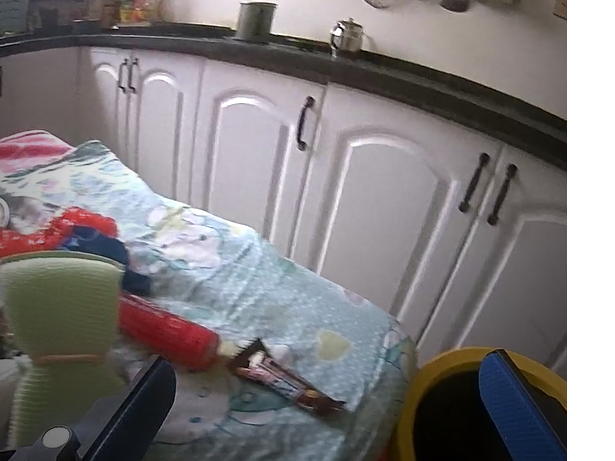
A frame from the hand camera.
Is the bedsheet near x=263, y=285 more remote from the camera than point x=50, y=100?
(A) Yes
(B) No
(B)
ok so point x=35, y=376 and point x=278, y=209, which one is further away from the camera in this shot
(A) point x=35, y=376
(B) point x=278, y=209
(B)
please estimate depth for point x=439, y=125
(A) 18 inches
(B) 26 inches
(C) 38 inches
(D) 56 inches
(B)
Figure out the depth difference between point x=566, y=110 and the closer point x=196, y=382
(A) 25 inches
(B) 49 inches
(A)
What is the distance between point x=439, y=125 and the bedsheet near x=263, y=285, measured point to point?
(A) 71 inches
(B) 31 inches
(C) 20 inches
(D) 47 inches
(C)
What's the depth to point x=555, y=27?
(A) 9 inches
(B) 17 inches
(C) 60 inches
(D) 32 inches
(D)
